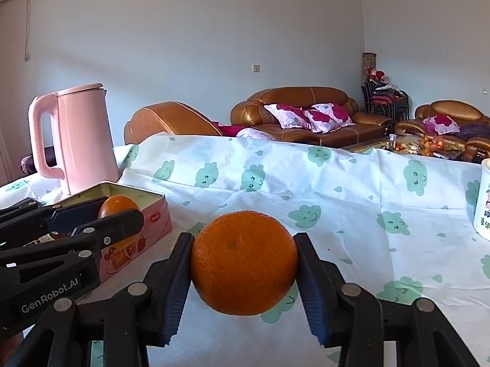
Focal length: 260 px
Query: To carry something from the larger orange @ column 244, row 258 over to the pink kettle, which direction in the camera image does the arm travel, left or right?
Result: Left.
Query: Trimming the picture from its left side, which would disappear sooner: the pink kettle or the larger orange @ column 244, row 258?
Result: The pink kettle.
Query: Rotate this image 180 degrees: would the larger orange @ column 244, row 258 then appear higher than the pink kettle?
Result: Yes.
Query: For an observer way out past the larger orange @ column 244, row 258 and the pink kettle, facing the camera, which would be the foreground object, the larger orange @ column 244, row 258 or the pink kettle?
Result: The pink kettle.
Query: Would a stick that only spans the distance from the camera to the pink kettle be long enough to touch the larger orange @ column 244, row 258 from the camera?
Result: Yes.
